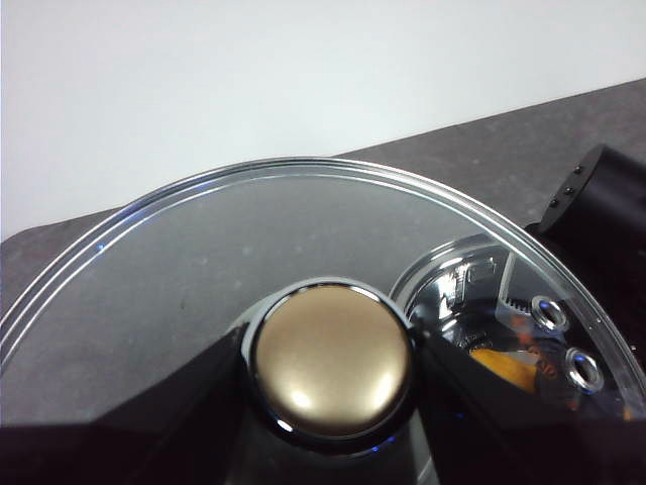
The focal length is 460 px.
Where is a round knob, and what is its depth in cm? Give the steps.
Pixel: (330, 353)
Endpoints: (252, 359), (410, 359)
Size in the image = 410 - 252 = 158 px
True size ≈ 3.6 cm
Depth = focal length × true size / size in the image = 460 × 3.6 / 158 = 10.5 cm
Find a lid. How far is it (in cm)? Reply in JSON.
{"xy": [151, 292], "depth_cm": 17.0}
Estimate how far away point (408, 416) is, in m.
0.10
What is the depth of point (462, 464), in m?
0.09
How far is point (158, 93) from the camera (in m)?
0.74
